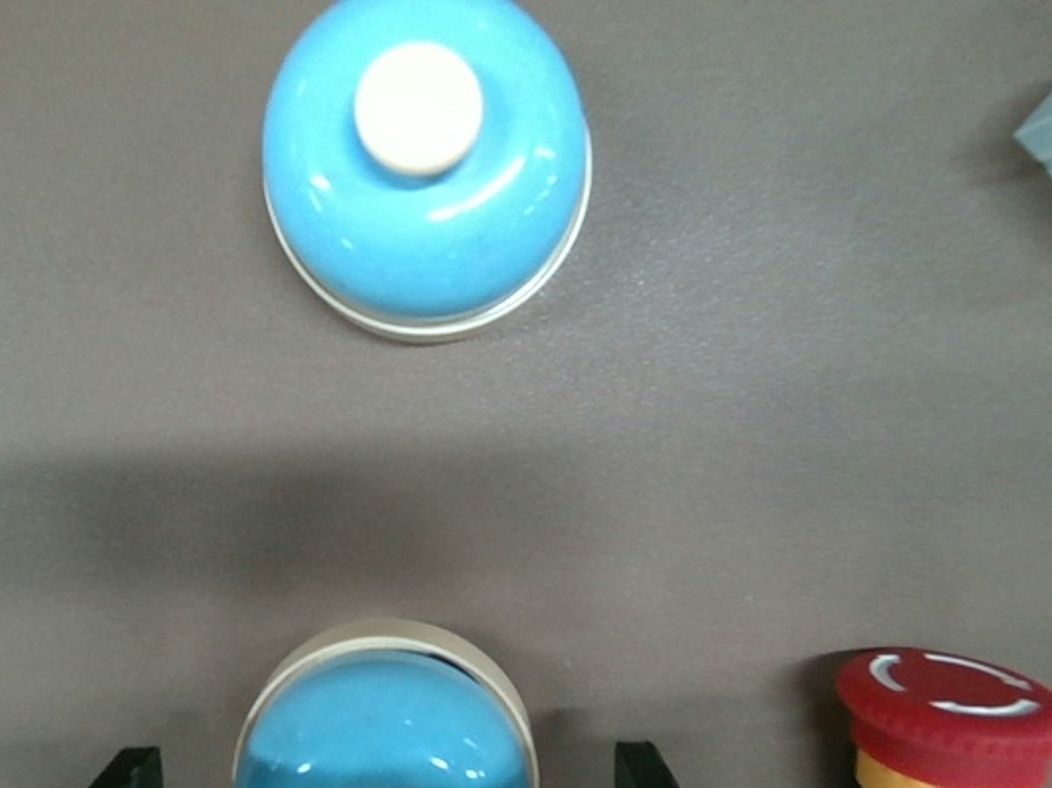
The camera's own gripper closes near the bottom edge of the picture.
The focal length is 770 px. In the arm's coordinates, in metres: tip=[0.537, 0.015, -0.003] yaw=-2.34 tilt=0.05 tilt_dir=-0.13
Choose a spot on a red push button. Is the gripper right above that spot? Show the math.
Red push button: pixel (957, 723)
Going straight down, the gripper lands at: (388, 759)
Error right in the picture ≈ 0.104 m
Error up in the picture ≈ 0.017 m
Picture right, in the arm's axes = (cos(yaw), sin(yaw)) = (cos(-2.34), sin(-2.34)) = (-0.696, -0.718)
Picture up, in the arm's axes = (-sin(yaw), cos(yaw)) = (0.718, -0.696)
Move = error right * picture right + error up * picture up = 0.104 * (-0.696, -0.718) + 0.017 * (0.718, -0.696) = (-0.060, -0.087) m
New position = tip + move = (0.537, 0.015) + (-0.060, -0.087) = (0.477, -0.072) m
Distance to move = sqrt((-0.060)^2 + (-0.087)^2) = 0.106 m
Lined up (within 0.02 m)? 0.106 >= 0.02, so no
